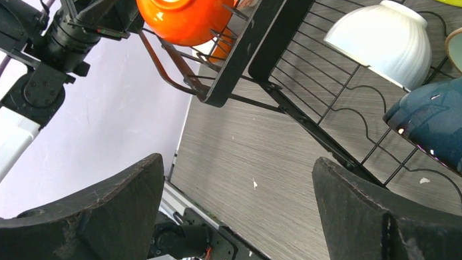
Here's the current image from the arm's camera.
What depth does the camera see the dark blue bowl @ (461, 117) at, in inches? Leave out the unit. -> 8.1
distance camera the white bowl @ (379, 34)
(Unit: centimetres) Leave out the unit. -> 27.7
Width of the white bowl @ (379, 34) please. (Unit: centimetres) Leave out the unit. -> 9.6
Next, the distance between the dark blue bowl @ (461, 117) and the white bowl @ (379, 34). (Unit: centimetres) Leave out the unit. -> 11.3
